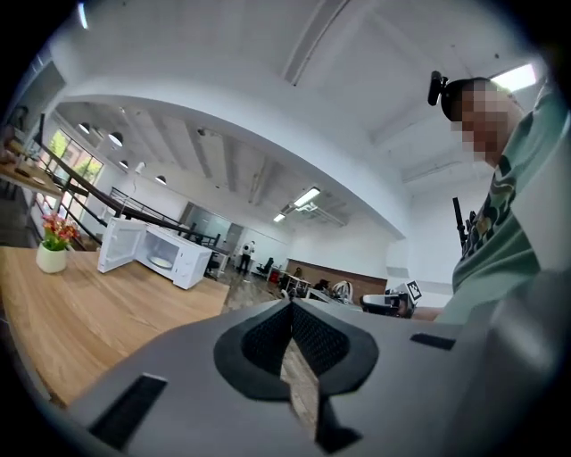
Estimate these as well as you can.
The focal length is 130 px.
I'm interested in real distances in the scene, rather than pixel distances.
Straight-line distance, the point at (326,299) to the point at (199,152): 6.02m.
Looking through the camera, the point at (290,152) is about 1.23m away.
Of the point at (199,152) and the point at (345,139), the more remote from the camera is the point at (199,152).
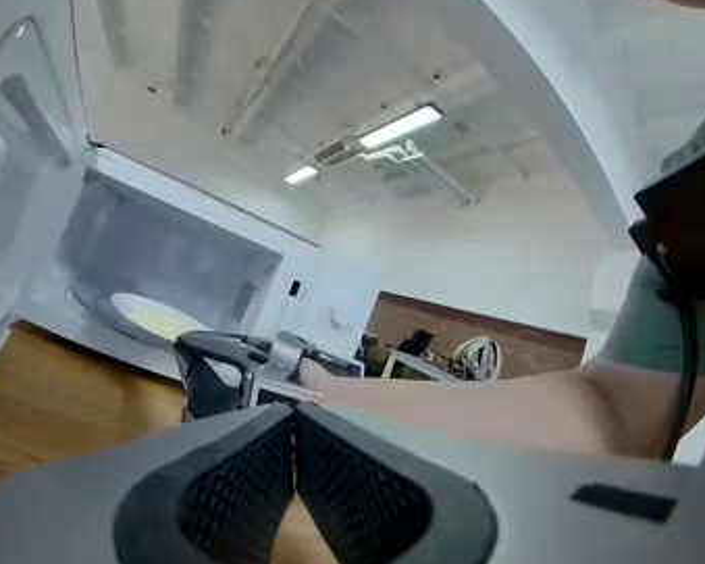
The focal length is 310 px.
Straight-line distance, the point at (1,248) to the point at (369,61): 3.57m.
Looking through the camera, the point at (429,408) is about 0.24m away.
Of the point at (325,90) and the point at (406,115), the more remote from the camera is the point at (325,90).
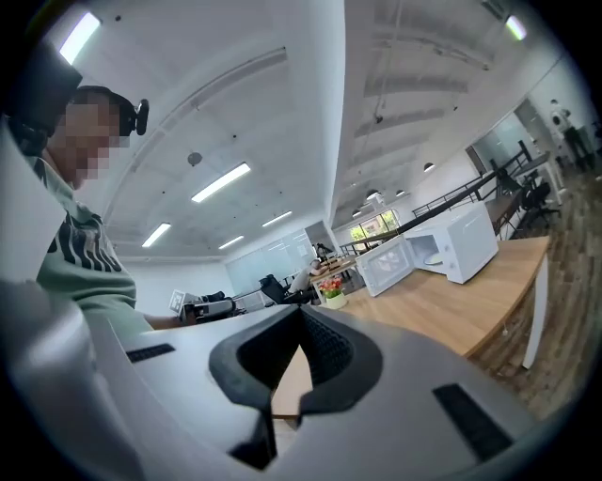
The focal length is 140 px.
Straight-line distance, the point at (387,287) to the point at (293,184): 4.60m.
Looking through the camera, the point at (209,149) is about 2.20m away.
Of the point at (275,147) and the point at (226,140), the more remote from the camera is the point at (275,147).
